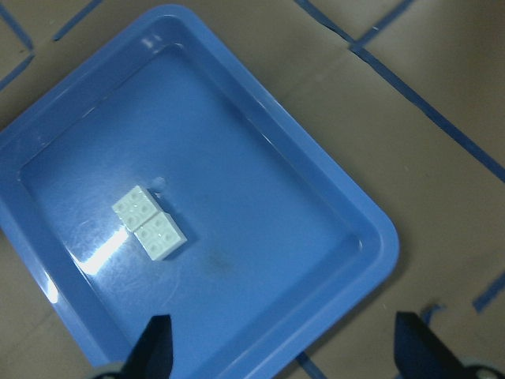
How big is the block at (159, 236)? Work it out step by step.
Physical size ~ 3.5 cm
Edges: (144, 248), (176, 224)
Size in pixels = sqrt((176 - 144)**2 + (248 - 224)**2) = 40 px
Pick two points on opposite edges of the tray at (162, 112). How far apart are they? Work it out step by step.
Physical size ~ 33.0 cm
Edges: (61, 81), (295, 355)
Size in pixels = sqrt((295 - 61)**2 + (355 - 81)**2) = 360 px
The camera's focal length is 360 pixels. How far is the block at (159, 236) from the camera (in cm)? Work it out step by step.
Depth = focal length * physical size / size in pixels = 360 * 3.5 / 40 = 31.5 cm
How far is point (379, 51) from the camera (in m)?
0.354
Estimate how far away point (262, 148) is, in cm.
35.0
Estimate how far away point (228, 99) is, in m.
0.363
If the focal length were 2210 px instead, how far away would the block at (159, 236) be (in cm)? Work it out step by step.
Depth = focal length * physical size / size in pixels = 2210 * 3.5 / 40 = 193.4 cm
